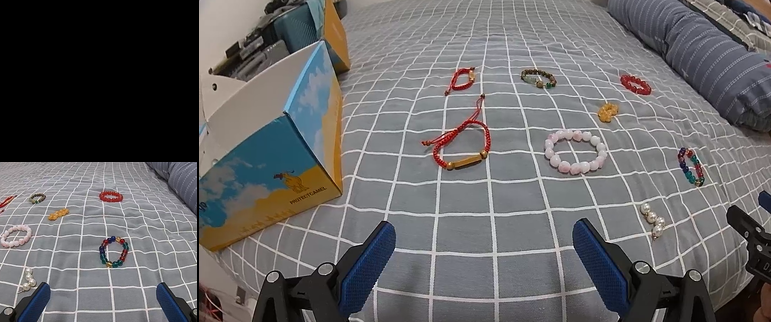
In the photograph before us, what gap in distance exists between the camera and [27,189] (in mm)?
429

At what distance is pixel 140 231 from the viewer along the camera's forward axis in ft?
0.91

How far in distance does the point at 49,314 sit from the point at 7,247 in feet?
0.54

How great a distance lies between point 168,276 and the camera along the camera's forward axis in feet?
0.66

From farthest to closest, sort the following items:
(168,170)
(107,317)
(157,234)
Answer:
(168,170)
(157,234)
(107,317)

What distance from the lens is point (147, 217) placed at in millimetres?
313

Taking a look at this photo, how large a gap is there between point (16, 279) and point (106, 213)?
24.4 cm

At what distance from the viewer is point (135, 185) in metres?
0.51

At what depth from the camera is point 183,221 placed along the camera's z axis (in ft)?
1.01

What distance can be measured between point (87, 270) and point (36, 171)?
74.4cm

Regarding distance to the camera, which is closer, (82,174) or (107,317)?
(107,317)

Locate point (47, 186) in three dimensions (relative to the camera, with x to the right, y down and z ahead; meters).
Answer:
(-0.200, -0.220, 0.453)

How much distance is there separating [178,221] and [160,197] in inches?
6.45

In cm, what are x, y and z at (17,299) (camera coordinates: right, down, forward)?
(-12.1, 8.3, 15.3)

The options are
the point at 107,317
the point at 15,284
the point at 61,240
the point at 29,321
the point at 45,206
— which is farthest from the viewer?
the point at 45,206

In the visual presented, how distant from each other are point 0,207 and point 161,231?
1.563 ft

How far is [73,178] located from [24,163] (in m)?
0.67

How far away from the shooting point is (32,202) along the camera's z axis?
0.34 metres

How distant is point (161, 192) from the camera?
1.619 ft

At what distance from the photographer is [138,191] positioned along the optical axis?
0.45 m

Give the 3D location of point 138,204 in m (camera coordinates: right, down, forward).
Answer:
(0.112, -0.108, 0.352)

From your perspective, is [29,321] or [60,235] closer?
[29,321]

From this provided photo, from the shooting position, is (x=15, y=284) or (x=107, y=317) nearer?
(x=107, y=317)
